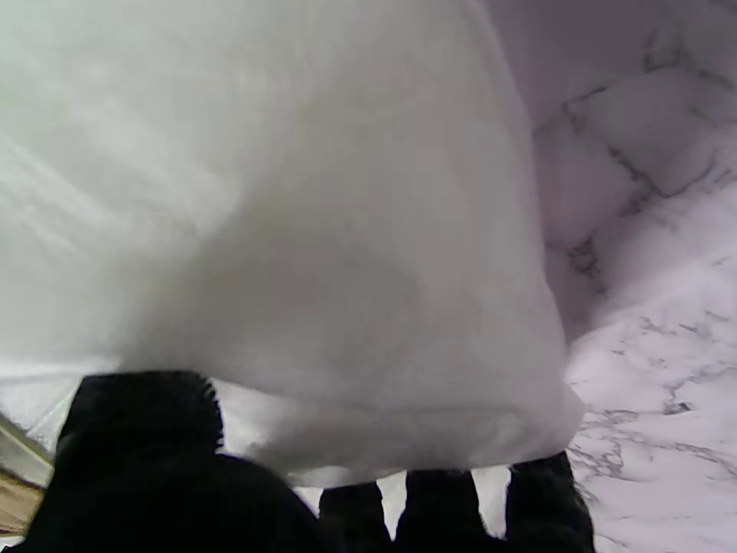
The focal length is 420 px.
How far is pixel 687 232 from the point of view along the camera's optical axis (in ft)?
0.448

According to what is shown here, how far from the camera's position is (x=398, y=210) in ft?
0.363

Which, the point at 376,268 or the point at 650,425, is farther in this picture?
the point at 650,425

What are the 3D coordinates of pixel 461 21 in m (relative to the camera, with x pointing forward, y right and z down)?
(0.101, 0.022, -0.060)

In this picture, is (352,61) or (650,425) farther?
(650,425)

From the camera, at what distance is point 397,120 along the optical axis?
0.103m

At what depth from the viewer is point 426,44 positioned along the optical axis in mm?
96

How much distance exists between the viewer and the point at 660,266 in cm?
14.8

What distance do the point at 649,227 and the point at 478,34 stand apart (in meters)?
0.086

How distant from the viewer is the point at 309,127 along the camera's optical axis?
10.2 cm

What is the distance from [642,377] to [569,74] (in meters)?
0.145

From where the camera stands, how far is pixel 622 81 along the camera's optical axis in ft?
0.366

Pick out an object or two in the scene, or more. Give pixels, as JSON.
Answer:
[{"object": "white pillow", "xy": [222, 231]}]

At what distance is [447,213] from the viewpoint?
114mm

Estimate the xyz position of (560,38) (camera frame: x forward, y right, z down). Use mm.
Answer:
(108, 48, -60)

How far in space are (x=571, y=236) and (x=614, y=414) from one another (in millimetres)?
125

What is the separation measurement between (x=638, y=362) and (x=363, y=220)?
151 mm
